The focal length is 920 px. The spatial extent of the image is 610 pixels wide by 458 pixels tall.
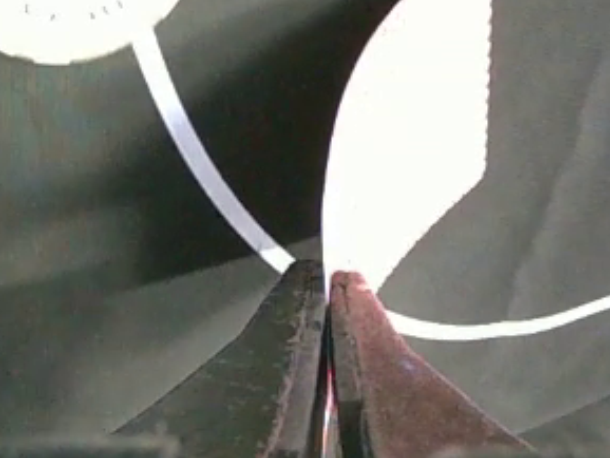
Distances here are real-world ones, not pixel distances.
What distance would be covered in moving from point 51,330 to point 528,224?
0.12 metres

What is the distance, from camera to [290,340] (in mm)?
108

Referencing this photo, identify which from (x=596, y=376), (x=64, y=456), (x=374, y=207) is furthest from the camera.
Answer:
(x=596, y=376)

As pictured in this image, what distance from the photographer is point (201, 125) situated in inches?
6.40

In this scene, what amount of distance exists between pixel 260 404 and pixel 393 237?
10.0 cm

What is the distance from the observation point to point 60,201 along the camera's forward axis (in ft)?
0.51

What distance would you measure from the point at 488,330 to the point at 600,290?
0.144 ft

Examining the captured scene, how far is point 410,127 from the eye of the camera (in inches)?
6.97

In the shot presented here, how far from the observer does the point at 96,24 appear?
139 mm

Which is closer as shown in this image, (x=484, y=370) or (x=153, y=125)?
(x=153, y=125)

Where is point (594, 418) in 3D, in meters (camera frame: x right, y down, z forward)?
(0.101, 0.066, 0.316)

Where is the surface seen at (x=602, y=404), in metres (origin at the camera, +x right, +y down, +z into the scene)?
(0.103, 0.060, 0.313)

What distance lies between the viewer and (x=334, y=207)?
0.16 meters

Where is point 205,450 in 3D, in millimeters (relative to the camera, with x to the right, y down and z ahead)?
(-8, 18, 78)

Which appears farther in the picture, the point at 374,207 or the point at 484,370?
the point at 484,370

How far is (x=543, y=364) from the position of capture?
27.4cm

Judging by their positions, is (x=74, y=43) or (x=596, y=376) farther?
(x=596, y=376)

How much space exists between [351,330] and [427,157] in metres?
0.08

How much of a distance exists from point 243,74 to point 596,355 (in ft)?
0.58

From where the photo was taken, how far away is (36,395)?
17.9 cm

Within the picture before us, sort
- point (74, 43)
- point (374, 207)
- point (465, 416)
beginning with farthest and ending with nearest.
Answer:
1. point (374, 207)
2. point (74, 43)
3. point (465, 416)

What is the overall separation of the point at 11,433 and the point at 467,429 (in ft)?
0.40

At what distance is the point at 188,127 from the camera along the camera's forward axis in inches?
6.37
